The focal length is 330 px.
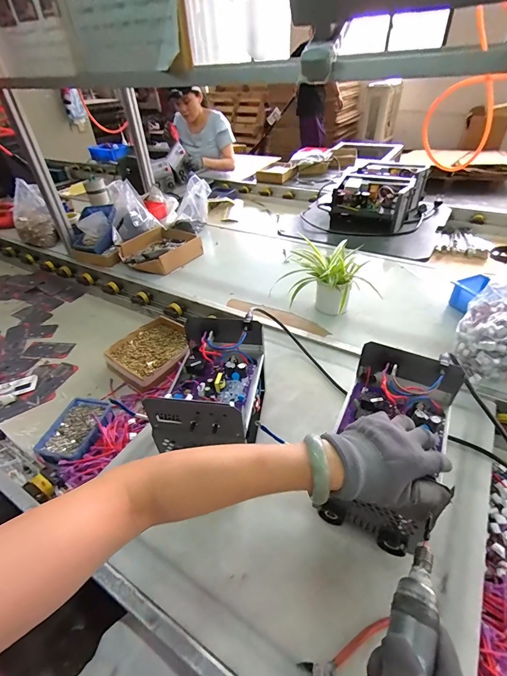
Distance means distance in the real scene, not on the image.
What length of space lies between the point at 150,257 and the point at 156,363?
0.469 m

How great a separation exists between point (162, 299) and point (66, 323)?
0.352 metres

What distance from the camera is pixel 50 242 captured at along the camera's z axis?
4.808ft

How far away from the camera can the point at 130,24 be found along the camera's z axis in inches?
26.13

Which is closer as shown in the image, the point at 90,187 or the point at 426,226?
the point at 426,226

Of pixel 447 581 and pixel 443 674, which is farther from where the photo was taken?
pixel 447 581

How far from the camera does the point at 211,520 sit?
0.534 metres

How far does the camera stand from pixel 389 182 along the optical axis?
1.326 m

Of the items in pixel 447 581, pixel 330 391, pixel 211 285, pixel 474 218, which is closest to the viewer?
pixel 447 581

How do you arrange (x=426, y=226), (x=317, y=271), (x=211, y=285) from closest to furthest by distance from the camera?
(x=317, y=271)
(x=211, y=285)
(x=426, y=226)

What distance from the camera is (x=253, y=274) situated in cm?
149.9

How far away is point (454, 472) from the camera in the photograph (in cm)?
56.7

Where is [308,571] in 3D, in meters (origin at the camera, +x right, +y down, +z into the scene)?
(0.078, 0.333, 0.470)

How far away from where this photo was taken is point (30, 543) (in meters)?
0.247

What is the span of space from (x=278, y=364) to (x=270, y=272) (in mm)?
769

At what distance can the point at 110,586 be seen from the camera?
0.468 m

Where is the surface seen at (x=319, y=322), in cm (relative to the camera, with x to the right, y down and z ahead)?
(18.6, -4.3, 92.9)

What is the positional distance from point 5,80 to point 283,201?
1.263m

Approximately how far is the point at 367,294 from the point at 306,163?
144.8 centimetres

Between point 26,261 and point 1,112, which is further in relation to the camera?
point 26,261

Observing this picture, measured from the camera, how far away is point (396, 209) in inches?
49.21

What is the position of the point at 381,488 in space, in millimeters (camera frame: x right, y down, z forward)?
(134, 157, 344)

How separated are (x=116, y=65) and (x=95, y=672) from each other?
1099mm
